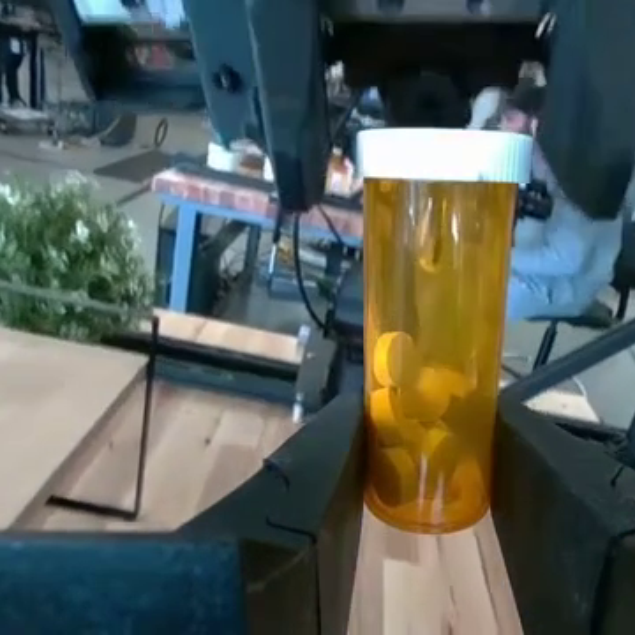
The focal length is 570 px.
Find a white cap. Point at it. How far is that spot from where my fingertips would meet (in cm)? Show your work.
Where the fingertips would meet: at (433, 422), depth ≈ 11.0 cm
White cap: at (403, 152), depth ≈ 8.1 cm
Ahead = object depth − fingertip depth = 8.1 − 11.0 = -2.9 cm
Right of the fingertips ≈ -0.7 cm
Down from the fingertips ≈ -4.3 cm
Total distance = √(ahead² + right² + down²) = √((-2.9)² + (-0.7)² + (-4.3)²) = 5.2 cm
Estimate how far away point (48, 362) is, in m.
0.372
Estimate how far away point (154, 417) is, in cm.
58.4
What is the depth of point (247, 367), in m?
0.685
